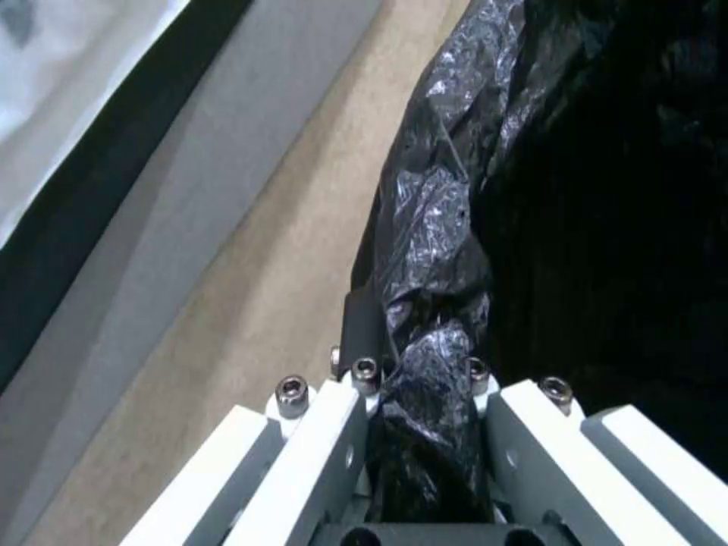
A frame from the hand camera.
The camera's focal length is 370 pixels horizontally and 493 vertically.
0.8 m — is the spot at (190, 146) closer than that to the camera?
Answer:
yes
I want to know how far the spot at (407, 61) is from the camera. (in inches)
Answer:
That's 25.2 in.
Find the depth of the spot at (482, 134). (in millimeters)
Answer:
127 mm.
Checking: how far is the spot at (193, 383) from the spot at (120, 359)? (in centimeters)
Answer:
My estimate is 8.7 cm.
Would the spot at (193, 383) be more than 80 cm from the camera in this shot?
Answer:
no
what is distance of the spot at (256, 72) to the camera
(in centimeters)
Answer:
Looks like 47.0 cm.
